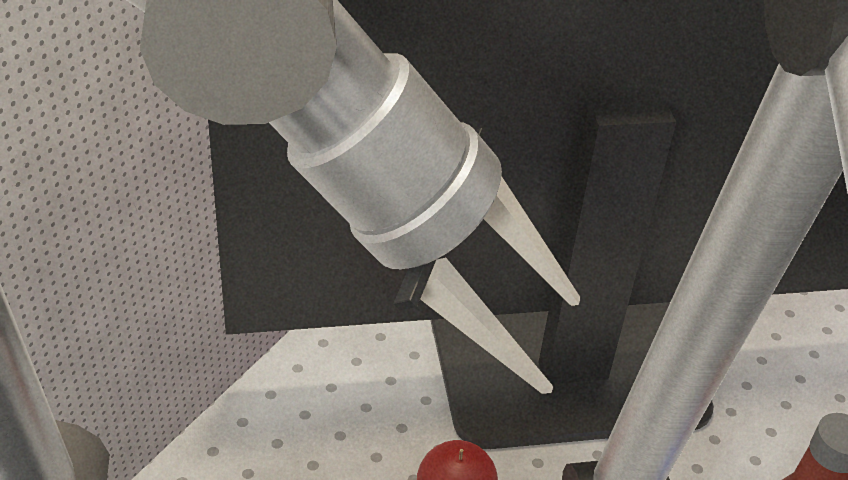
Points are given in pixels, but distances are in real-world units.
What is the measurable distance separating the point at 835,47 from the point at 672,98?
15.82 inches

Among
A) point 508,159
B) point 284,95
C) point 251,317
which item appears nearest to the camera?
point 284,95

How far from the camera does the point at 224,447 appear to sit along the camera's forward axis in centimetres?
89.4

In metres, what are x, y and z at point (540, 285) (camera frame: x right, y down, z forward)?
(0.093, 0.036, 0.905)

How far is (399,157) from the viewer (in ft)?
1.653

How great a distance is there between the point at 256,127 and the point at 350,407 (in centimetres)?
28.0

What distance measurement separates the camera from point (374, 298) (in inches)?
34.84

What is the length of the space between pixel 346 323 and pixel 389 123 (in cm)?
42.1

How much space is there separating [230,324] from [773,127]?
1.719 ft

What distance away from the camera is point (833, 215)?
35.54 inches

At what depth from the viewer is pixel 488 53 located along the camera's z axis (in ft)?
2.443

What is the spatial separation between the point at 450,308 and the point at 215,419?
1.370 ft

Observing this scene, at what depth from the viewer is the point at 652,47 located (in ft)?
2.500

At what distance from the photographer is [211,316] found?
1372 millimetres

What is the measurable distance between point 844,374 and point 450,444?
0.379 m

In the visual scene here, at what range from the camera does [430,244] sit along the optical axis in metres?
0.526

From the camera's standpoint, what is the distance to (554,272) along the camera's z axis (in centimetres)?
61.8

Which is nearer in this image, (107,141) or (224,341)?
(107,141)

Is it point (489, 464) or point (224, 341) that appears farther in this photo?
point (224, 341)

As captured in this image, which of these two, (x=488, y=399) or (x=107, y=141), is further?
(x=107, y=141)

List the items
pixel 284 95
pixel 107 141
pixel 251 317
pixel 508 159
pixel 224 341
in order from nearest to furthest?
pixel 284 95, pixel 508 159, pixel 251 317, pixel 107 141, pixel 224 341

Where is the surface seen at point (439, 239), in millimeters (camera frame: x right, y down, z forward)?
(7, 0, 525)

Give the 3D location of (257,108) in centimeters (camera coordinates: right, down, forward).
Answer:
(-7.0, -5.6, 47.9)
